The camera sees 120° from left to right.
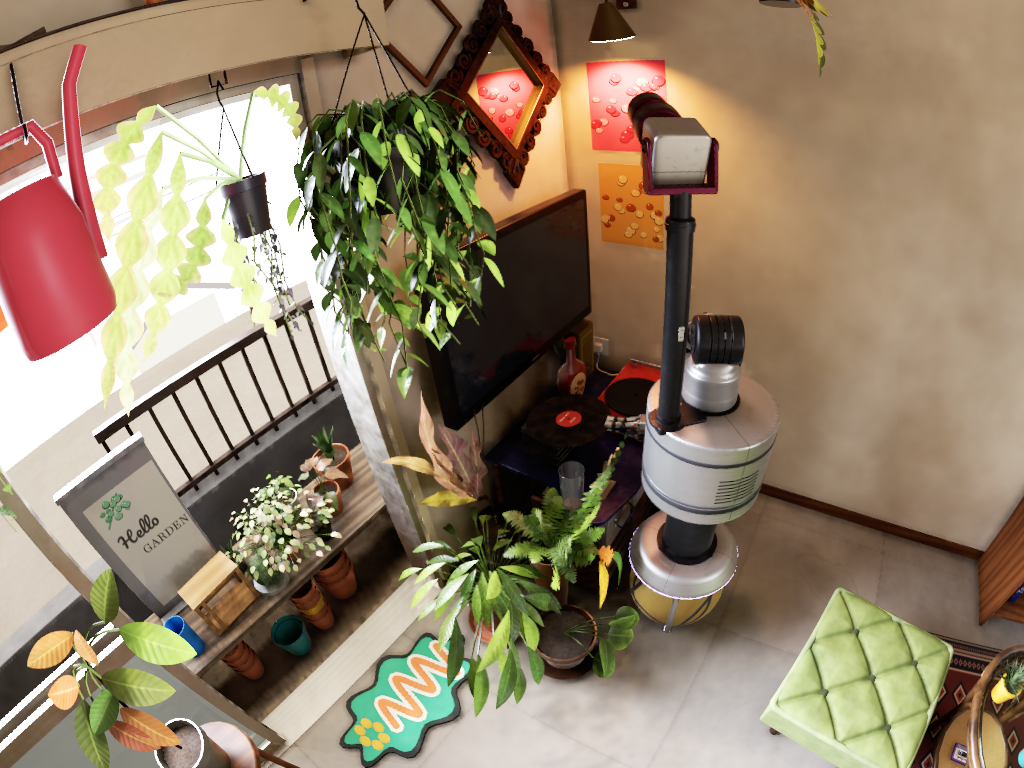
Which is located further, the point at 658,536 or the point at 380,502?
the point at 380,502

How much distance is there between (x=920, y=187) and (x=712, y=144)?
0.972m

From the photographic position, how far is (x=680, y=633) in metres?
1.544

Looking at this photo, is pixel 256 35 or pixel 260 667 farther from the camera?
pixel 260 667

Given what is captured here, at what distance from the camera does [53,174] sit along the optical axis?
38.3cm

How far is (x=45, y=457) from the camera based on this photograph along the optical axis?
2832mm

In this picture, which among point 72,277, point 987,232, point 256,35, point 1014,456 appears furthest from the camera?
point 1014,456

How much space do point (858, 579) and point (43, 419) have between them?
23.550 feet

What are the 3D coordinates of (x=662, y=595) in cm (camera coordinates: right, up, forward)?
(48.4, -68.0, 142.6)

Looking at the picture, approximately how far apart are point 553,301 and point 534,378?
0.412m

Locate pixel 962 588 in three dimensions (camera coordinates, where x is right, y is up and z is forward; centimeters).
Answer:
(192.6, -87.4, 133.3)

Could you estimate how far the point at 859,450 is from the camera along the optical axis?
5.330ft

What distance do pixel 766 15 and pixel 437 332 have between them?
1.391 m

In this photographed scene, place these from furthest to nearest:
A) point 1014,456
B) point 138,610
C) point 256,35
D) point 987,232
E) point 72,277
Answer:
point 138,610, point 1014,456, point 987,232, point 256,35, point 72,277

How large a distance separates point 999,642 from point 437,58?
2.905 meters

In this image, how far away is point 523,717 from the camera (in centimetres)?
136.0

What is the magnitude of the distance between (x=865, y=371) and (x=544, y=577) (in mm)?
1371

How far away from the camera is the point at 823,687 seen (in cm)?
98.4

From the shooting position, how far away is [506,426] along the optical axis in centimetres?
190.9

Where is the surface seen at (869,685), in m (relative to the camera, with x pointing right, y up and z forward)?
(0.995, -0.839, 0.924)

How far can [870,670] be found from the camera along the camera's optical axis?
971 mm

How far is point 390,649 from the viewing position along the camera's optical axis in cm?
161.3

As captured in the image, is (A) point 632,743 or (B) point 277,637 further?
(B) point 277,637
